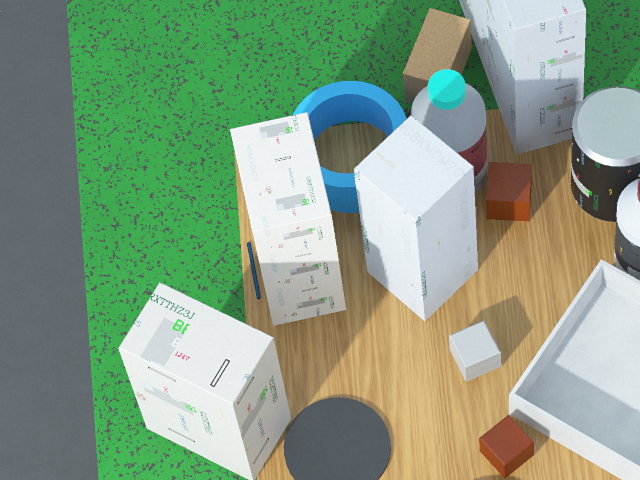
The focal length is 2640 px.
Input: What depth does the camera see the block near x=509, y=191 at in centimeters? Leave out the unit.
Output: 219
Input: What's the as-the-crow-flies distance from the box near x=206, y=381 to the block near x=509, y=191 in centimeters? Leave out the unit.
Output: 35
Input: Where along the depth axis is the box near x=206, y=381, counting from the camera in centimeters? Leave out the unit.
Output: 200
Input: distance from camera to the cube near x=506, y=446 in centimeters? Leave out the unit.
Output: 210
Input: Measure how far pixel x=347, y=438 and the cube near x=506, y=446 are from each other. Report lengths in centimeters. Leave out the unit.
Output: 13
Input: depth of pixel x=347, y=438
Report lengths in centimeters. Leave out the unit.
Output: 214
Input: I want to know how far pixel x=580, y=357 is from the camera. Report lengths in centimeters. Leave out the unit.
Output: 216
